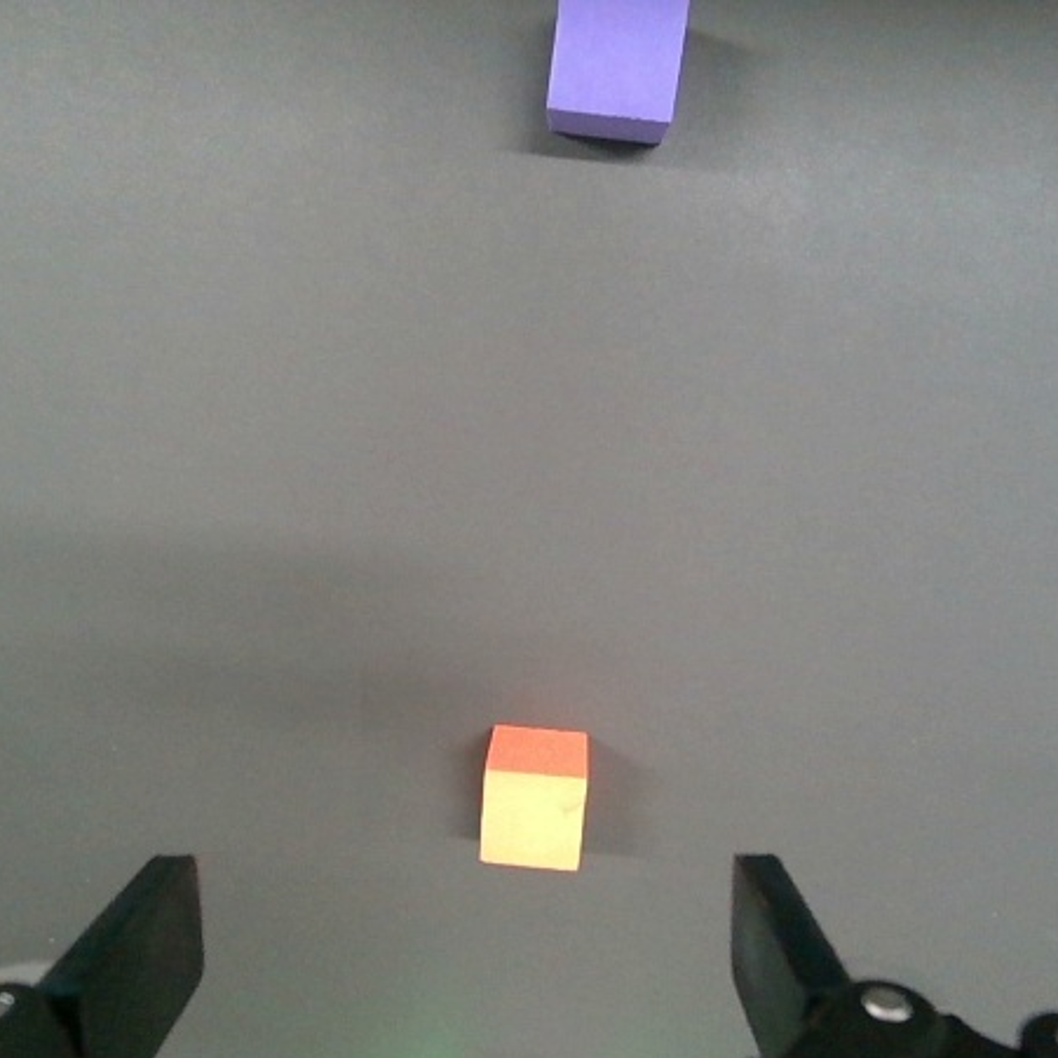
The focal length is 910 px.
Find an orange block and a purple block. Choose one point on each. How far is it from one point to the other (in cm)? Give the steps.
Orange block: at (536, 798), depth ~ 52.9 cm
Purple block: at (620, 66), depth ~ 42.8 cm
Offset in the image plane ~ 37.5 cm
Depth offset = 52.9 - 42.8 = 10.1 cm
Straight-line distance = sqrt(offset in the image plane**2 + depth offset**2) = sqrt(37.5**2 + 10.1**2) = 38.8 cm
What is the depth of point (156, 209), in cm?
51.8
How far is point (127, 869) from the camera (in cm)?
63.5
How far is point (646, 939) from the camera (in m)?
0.618
